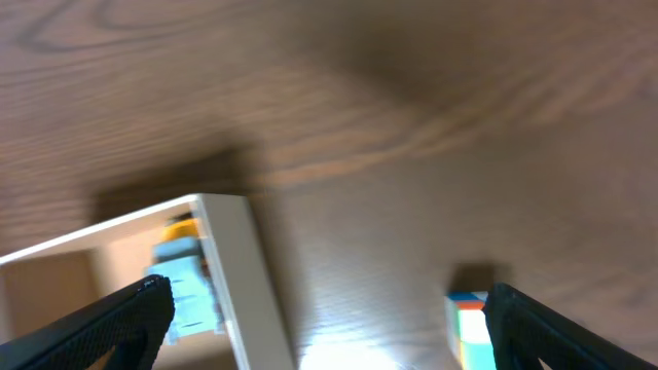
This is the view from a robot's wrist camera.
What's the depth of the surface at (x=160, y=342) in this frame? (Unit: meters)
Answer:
0.09 m
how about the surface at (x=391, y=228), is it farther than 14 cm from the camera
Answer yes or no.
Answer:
yes
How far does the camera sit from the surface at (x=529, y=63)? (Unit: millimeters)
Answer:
320 mm
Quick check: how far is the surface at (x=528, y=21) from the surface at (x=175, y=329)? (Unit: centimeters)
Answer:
43 cm
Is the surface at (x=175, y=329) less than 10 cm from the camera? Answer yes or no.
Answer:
no
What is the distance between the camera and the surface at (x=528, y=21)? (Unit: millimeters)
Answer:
323 mm
